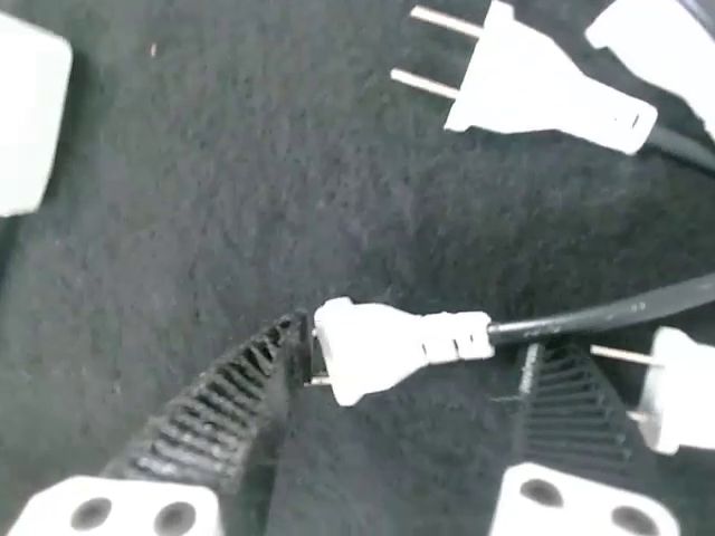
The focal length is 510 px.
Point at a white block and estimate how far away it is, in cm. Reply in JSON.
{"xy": [28, 111], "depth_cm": 12.9}
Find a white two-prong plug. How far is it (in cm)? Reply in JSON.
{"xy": [392, 350], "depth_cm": 11.3}
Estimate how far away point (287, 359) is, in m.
0.11
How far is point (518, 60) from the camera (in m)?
0.10
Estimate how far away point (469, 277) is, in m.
0.11
